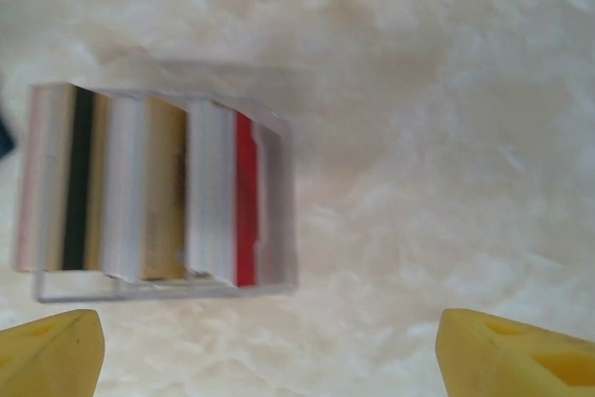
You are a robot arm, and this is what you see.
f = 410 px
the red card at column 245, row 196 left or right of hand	Left
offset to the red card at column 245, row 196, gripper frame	1.1 centimetres to the left, 2.4 centimetres down, 10.7 centimetres forward
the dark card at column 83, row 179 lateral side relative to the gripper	Left
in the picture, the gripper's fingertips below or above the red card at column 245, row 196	Below
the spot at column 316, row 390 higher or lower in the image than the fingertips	Lower
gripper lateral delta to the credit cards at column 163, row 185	4.9 centimetres to the left
